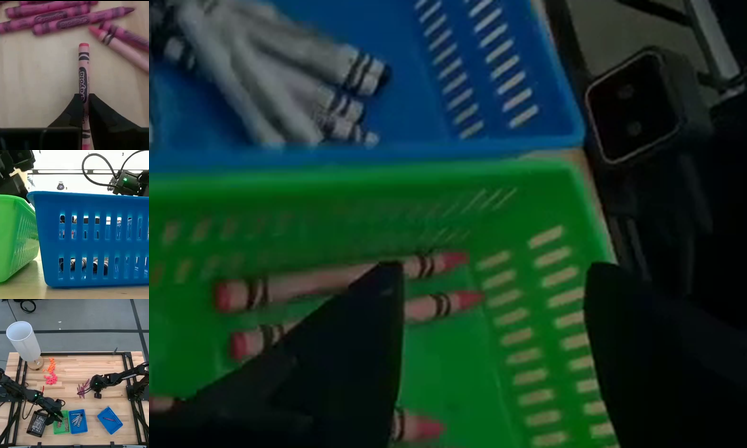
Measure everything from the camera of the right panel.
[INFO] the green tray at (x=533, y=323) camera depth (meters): 0.217
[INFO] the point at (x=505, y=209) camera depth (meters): 0.210
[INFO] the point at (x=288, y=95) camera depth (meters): 0.200
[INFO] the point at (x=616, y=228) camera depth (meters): 0.291
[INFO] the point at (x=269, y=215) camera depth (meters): 0.153
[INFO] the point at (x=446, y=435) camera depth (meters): 0.206
